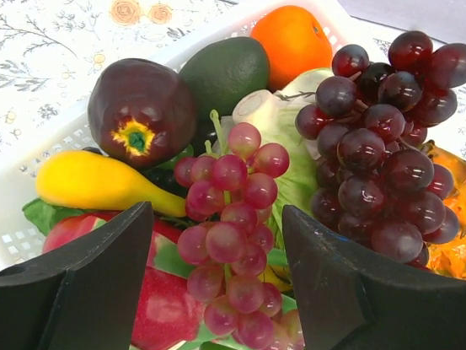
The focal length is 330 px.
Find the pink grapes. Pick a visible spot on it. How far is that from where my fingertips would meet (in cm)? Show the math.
Where the fingertips would meet: at (216, 211), depth ≈ 14.9 cm
Pink grapes: at (234, 185), depth ≈ 16.3 cm
Forward = object depth − fingertip depth = 16.3 − 14.9 = 1.4 cm
Right of the fingertips ≈ 0.9 cm
Down from the fingertips ≈ -1.1 cm
Straight-line distance = √(forward² + right² + down²) = √(1.4² + 0.9² + (-1.1)²) = 2.0 cm
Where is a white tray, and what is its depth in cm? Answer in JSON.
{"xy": [7, 220], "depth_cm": 26.6}
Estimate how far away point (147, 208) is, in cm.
14.3
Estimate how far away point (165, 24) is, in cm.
38.3
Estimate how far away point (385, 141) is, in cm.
15.6
